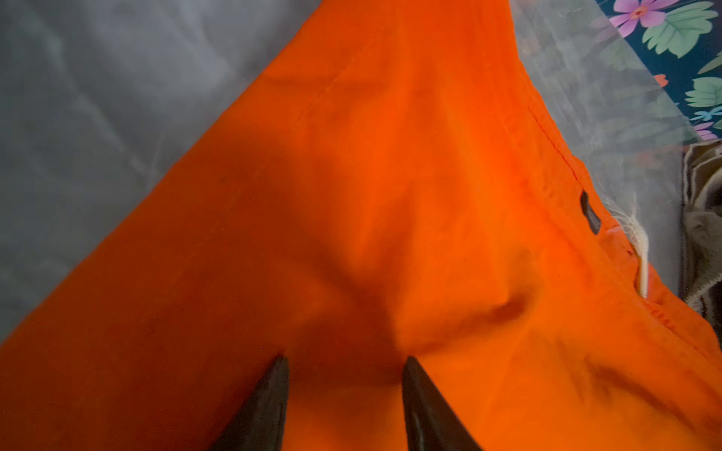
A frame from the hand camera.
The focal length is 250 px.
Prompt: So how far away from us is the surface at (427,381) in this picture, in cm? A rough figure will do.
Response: 8 centimeters

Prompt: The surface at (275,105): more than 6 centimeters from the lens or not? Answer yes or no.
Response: yes

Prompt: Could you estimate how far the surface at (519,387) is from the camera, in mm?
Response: 126 millimeters

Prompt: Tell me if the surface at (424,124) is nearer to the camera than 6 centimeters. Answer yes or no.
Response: no

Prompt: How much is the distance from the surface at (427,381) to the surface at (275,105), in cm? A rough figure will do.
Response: 10 centimeters

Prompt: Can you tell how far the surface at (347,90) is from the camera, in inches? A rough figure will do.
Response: 4 inches

